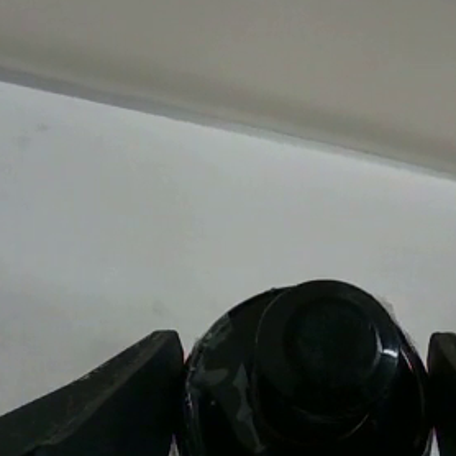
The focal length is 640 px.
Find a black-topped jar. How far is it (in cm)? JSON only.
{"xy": [305, 430], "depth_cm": 12.1}
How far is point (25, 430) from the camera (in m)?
0.088
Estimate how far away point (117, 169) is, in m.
0.549
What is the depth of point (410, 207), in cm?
64.1
